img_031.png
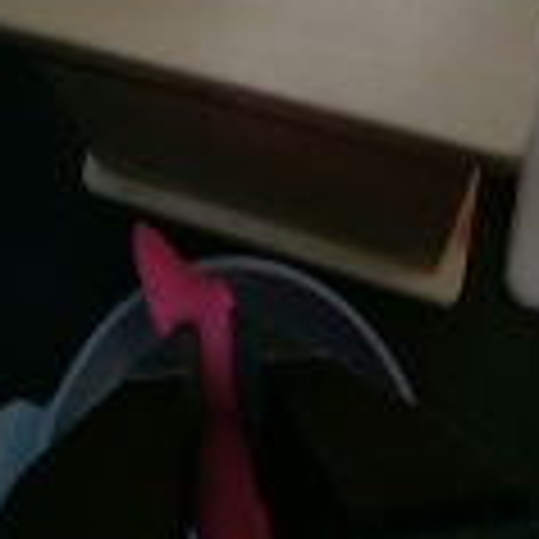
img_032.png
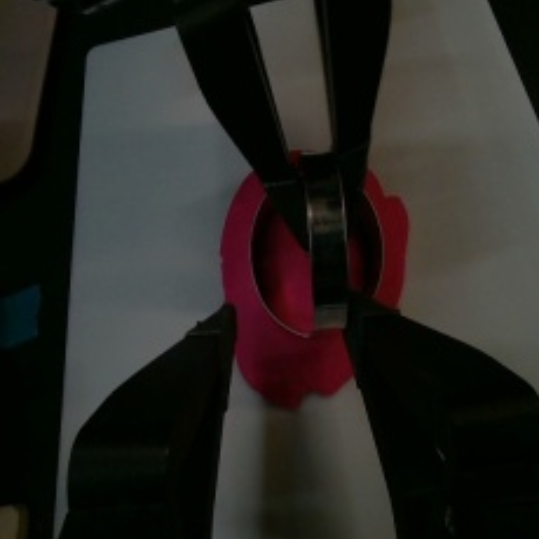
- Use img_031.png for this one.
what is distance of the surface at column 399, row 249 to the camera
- 10.3 inches
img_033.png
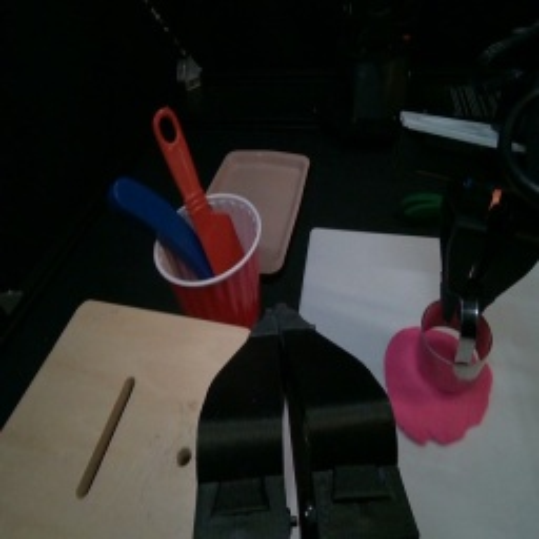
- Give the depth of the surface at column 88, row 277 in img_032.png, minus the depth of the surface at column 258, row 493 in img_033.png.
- 5.2 inches
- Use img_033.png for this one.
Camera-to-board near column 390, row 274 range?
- 15.7 inches
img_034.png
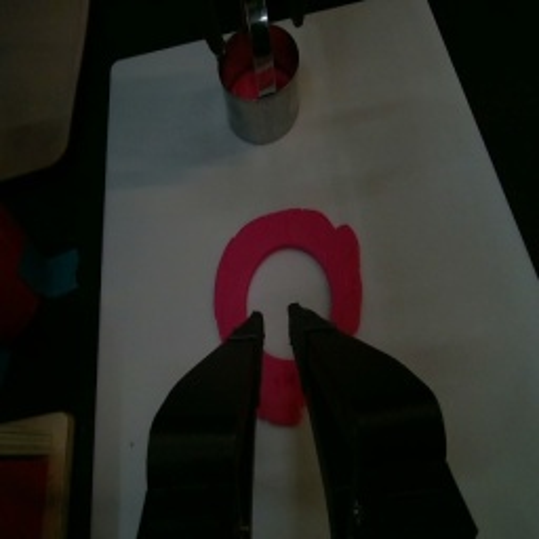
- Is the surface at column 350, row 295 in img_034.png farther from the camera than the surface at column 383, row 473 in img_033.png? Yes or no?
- Yes
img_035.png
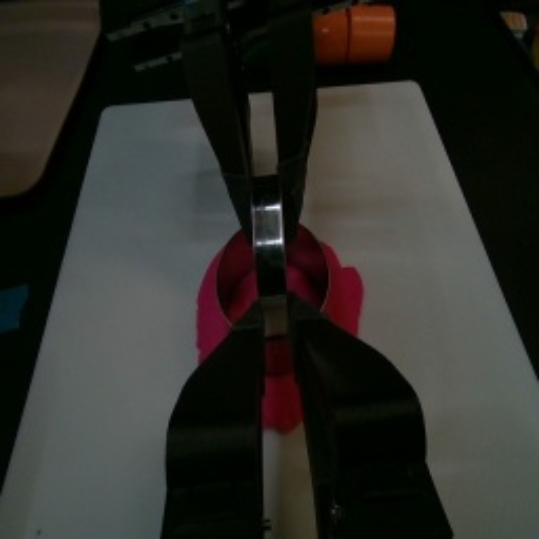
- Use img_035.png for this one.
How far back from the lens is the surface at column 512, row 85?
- 11.2 inches
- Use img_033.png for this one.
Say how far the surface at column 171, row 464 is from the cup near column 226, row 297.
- 4.7 inches
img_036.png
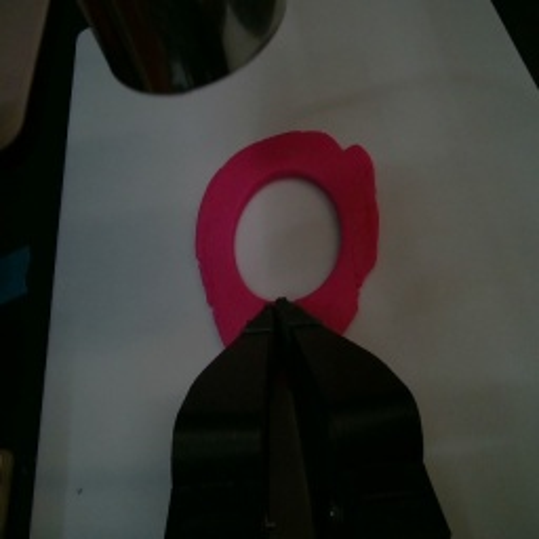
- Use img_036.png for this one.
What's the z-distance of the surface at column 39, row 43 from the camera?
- 8.9 inches
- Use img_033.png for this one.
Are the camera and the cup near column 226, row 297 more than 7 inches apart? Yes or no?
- Yes
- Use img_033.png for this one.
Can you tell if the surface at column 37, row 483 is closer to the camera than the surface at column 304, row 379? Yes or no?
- No
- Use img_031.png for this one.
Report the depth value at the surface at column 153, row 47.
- 7.4 inches
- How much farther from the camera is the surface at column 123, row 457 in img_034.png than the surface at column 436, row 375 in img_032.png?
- 3.9 inches
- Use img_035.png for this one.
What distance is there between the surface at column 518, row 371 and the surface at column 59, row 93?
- 14.2 inches
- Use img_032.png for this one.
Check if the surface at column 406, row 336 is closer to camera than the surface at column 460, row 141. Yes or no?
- Yes
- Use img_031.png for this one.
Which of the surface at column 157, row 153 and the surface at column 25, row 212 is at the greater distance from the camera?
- The surface at column 25, row 212
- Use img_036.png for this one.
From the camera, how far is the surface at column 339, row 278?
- 5.6 inches
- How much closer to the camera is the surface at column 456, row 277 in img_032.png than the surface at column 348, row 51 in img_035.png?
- 4.2 inches
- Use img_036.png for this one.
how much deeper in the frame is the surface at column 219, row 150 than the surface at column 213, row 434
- 4.3 inches
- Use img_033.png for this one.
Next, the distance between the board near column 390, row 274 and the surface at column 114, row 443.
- 12.6 inches
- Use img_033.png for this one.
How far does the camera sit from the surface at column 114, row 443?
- 7.8 inches
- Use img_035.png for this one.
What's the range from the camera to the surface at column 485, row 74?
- 11.4 inches
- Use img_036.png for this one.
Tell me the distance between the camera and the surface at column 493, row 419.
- 4.9 inches
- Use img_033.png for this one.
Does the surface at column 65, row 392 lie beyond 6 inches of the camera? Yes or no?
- Yes
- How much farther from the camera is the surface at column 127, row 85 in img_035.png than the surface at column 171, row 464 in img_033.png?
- 3.9 inches
